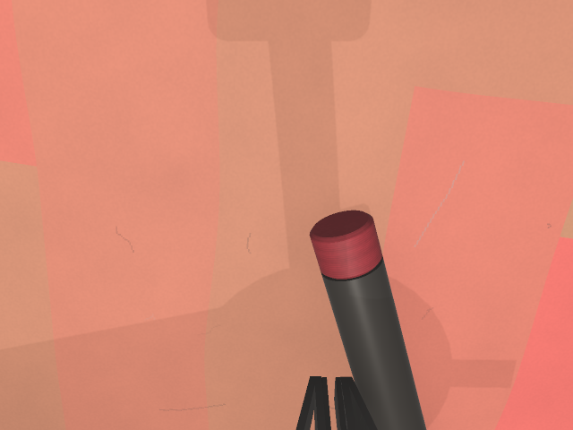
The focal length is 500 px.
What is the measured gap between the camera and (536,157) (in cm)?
13.0

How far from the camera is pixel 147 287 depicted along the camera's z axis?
0.146m

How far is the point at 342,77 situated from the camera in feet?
0.403

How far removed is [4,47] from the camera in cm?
12.1

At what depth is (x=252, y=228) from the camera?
138mm

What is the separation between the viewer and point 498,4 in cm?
11.6

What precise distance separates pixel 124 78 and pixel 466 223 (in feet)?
0.317

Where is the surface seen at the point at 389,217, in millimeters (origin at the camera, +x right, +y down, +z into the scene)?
(28, 1, 137)

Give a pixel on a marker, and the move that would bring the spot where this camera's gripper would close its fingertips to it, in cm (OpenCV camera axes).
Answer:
[367,318], offset (0.8, -2.3, -1.6)

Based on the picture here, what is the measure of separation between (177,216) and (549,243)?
10.2 cm

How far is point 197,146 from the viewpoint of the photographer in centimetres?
13.0

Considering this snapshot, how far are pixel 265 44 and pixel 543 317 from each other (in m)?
0.111

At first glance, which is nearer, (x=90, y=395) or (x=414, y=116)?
(x=414, y=116)

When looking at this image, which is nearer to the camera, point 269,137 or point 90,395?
point 269,137

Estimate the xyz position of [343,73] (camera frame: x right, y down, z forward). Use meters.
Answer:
(0.014, -0.034, 0.123)

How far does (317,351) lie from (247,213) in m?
0.049

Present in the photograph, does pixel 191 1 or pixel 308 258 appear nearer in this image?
pixel 191 1

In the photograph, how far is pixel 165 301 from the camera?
0.484ft
